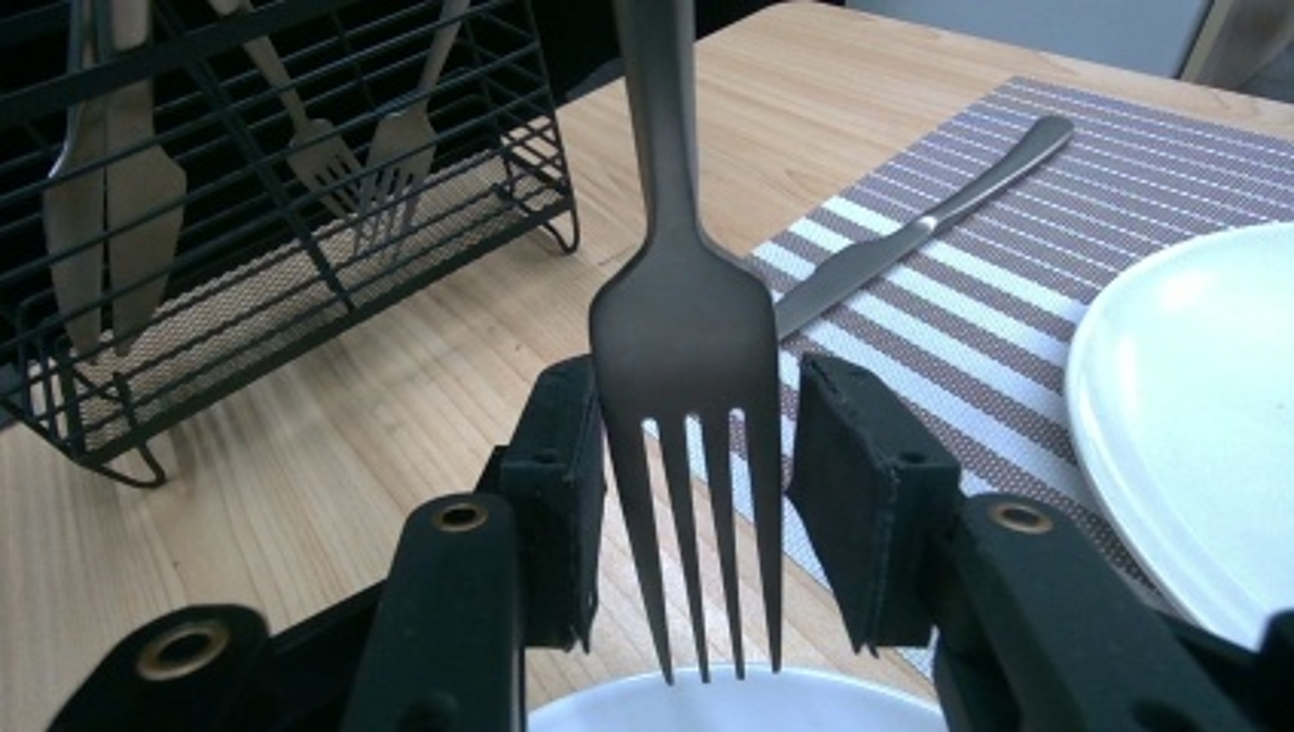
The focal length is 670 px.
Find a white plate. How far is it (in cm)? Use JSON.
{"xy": [791, 699], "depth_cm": 14.4}
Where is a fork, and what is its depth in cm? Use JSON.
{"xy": [682, 312], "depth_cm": 8.0}
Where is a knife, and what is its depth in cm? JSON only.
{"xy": [865, 257], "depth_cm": 26.6}
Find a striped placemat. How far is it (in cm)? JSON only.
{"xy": [959, 327], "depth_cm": 24.0}
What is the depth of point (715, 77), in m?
0.41
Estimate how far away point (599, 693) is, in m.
0.15
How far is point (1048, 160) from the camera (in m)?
0.30
